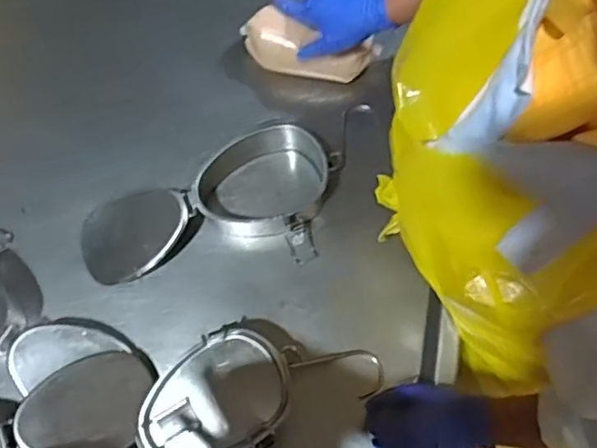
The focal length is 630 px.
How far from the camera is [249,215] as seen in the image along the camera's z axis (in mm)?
792

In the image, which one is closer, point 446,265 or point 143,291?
point 446,265

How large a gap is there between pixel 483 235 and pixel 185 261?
0.429m

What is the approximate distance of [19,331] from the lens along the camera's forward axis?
715mm

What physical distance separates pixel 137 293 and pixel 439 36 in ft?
1.548

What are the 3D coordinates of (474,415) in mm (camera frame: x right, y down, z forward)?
(179, 195, 635)

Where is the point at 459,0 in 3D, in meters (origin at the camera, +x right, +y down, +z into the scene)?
(0.121, -0.168, 0.474)

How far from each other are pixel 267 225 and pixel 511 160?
0.402m

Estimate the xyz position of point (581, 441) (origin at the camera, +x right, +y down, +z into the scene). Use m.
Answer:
(0.259, 0.199, 0.570)

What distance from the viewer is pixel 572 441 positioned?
57.6cm

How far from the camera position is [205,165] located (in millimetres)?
756

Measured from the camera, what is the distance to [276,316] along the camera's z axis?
0.751 meters

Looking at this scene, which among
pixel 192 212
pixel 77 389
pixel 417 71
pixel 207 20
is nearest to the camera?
pixel 417 71

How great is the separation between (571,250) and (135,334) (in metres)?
0.532

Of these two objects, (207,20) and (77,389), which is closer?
(77,389)

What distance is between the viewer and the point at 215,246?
781 mm

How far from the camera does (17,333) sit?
714mm

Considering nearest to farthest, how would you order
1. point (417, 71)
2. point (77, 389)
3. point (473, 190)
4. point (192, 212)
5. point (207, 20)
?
point (473, 190), point (417, 71), point (77, 389), point (192, 212), point (207, 20)

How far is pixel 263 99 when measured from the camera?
86.3 cm

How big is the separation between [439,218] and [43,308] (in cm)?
51.9

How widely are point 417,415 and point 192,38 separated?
1077 mm

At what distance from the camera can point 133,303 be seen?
29.96 inches

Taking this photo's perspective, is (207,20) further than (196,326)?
Yes
